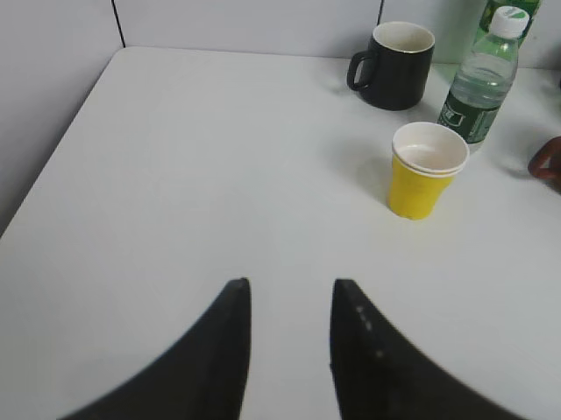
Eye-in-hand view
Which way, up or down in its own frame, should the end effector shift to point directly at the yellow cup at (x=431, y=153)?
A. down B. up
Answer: A
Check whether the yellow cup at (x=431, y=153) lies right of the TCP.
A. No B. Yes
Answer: B
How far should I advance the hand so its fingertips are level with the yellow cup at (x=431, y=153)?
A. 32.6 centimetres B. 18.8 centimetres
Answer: A
